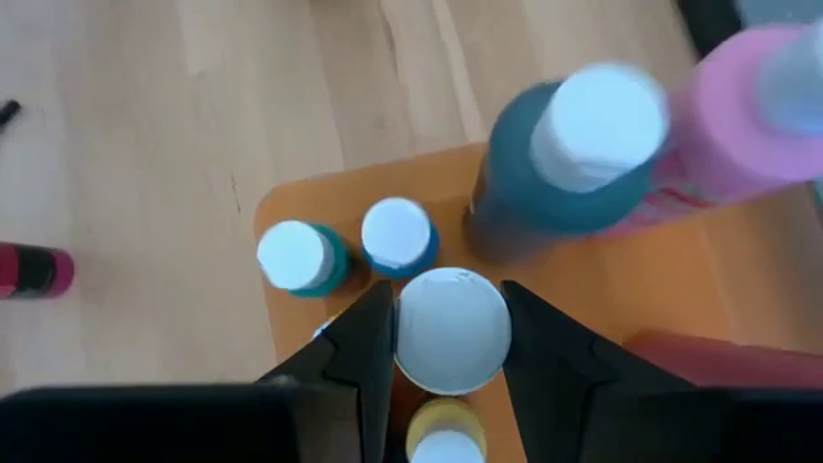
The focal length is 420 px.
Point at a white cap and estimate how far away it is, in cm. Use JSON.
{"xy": [601, 130], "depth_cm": 10.0}
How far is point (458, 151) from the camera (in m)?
0.27
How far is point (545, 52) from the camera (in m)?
0.28
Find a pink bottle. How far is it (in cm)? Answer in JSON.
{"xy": [743, 152], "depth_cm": 12.3}
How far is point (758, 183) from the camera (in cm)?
12.8
